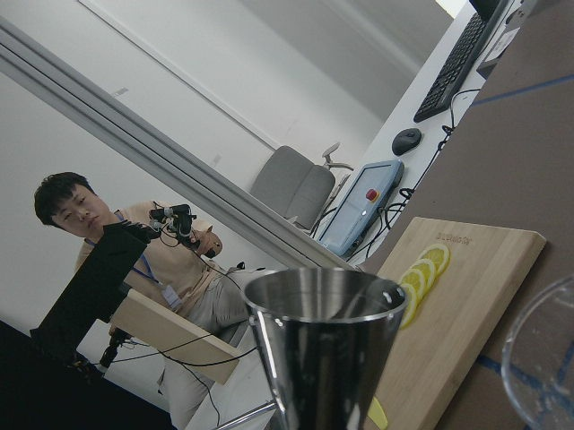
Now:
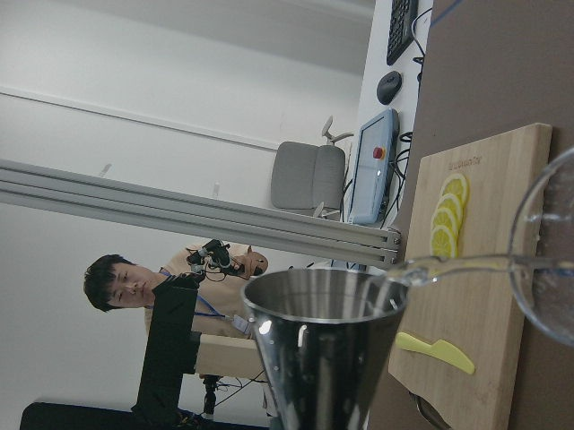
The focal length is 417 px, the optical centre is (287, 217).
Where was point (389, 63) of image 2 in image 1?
[416, 120]
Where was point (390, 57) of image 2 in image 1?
[419, 115]
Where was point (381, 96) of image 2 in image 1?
[395, 146]
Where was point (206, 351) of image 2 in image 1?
[128, 306]
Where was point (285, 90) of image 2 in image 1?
[308, 99]
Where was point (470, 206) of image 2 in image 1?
[443, 279]
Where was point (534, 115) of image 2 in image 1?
[534, 223]
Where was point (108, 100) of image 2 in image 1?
[139, 30]
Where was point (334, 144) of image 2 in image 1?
[329, 169]
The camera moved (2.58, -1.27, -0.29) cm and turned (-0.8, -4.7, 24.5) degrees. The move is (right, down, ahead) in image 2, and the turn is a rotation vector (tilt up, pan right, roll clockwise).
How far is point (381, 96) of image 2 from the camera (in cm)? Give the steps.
Match in image 1: (395, 146)
Lens distortion: small
Corrected for the turn = (395, 146) rotated by (0.8, 4.7, -24.5) degrees = (390, 92)
Disparity in x = 390 - 381 = 9 px, too small to triangulate
Depth by eye ~ 115.7 cm
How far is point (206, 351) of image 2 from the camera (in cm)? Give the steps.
Match in image 1: (128, 306)
Lens distortion: small
Corrected for the turn = (128, 306) rotated by (0.8, 4.7, -24.5) degrees = (214, 347)
Disparity in x = 214 - 206 = 8 px, too small to triangulate
Depth by eye ~ 125.9 cm
